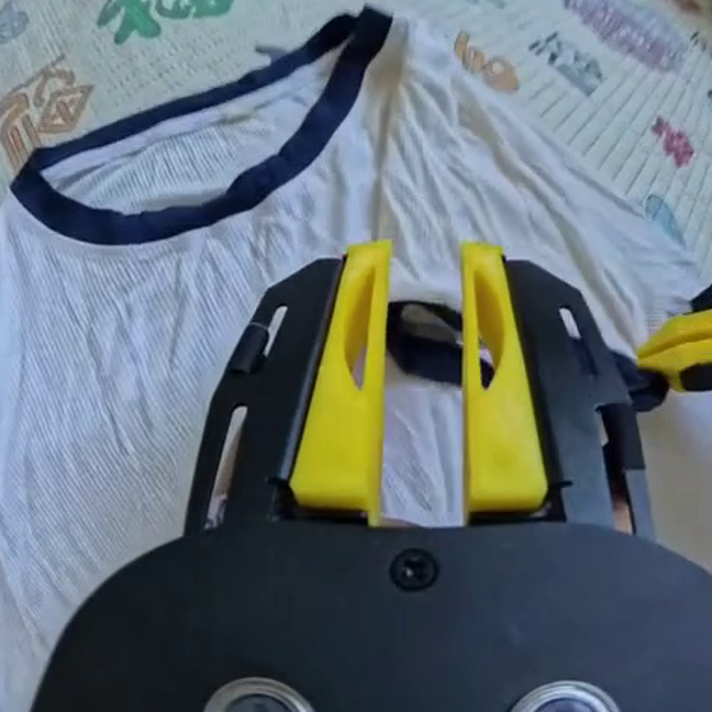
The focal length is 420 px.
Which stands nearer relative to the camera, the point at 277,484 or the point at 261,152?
the point at 277,484

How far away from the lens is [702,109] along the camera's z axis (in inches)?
9.69

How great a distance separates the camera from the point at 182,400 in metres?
0.168

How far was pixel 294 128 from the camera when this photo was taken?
0.191m

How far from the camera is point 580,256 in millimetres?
198

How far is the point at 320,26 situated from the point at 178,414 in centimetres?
22.8

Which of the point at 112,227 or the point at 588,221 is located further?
the point at 588,221

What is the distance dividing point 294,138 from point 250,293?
81mm

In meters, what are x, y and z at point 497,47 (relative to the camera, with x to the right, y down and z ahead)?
(0.092, -0.203, 0.221)

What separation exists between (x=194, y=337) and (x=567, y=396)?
14.4 cm

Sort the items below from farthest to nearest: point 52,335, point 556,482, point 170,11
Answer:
point 170,11 > point 52,335 > point 556,482

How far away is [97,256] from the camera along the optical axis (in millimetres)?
171

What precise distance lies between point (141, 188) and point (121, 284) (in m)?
0.047

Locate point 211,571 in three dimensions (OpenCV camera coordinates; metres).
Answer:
(-0.021, 0.031, 0.057)

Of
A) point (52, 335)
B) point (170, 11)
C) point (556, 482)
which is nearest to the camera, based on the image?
point (556, 482)

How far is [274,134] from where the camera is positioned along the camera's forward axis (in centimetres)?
18.9

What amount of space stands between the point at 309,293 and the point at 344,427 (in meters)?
0.037

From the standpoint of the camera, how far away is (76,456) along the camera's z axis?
0.159m

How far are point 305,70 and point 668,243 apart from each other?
24.4cm

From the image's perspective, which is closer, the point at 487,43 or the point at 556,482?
the point at 556,482

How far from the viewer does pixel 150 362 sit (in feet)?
0.552

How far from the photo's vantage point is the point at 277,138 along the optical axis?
189mm

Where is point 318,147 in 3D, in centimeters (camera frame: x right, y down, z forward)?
(-2.1, -9.9, 19.0)
